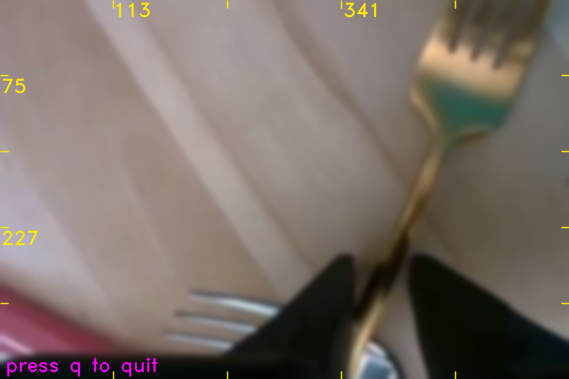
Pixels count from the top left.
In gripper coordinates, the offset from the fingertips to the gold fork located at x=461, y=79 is 17mm right, 49mm up and 2mm forward.
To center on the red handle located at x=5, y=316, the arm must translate left.
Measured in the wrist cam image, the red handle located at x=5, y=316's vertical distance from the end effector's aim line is 17mm down.
